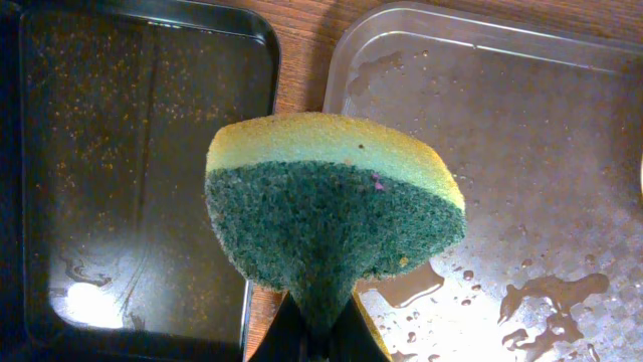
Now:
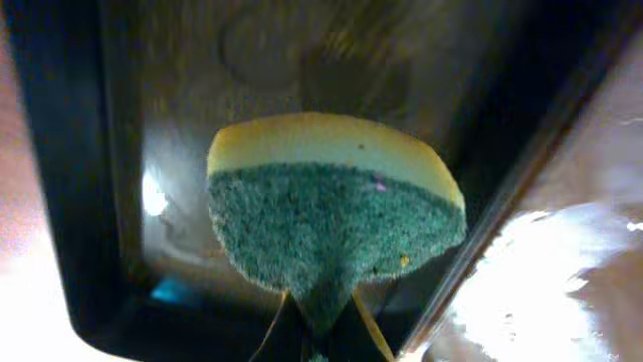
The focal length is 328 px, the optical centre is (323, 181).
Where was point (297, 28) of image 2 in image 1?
[151, 107]
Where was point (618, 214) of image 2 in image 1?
hidden
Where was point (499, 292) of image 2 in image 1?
hidden
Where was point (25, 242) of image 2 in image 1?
out of view
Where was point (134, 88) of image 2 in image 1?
[41, 158]
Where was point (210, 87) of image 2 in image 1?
[97, 151]
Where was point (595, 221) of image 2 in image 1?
hidden
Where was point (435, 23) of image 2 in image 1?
[234, 95]
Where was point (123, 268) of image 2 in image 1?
[22, 318]
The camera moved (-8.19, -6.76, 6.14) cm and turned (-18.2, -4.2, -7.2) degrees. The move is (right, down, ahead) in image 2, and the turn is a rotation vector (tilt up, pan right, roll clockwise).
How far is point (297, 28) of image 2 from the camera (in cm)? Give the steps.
In image 1: (151, 107)
Lens distortion: small
Corrected for the turn = (151, 107) rotated by (18.2, 4.2, 7.2) degrees = (177, -33)
Parallax in x = 177 - 297 = -120 px
Pixels from centre = 177 - 323 = -146 px
Depth = (focal length · move right - pixels from centre · move ahead) / parallax = (328 · (-8.19) - (-146) · 6.14) / (-120) = (-2686.32 - (-896.44)) / (-120) = -1789.88 / (-120) = 14.9 cm
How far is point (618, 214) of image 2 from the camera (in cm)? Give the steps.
In image 1: hidden, so can't triangulate
Estimated depth ≈ 17.4 cm
